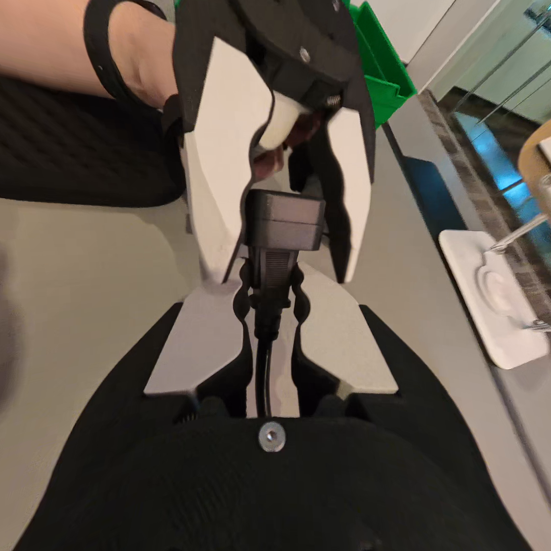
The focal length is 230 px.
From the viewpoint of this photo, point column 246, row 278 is 0.117 meters away.
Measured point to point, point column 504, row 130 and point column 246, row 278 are 4.861 meters apart.
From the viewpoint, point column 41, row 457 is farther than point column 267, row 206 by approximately 0.049 meters.
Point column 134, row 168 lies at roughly 0.220 meters from the camera.
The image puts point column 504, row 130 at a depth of 3.193 meters.
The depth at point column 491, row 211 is 2.152 meters.
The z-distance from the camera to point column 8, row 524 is 0.133 meters.
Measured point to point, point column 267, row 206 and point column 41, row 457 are 0.211 meters apart.
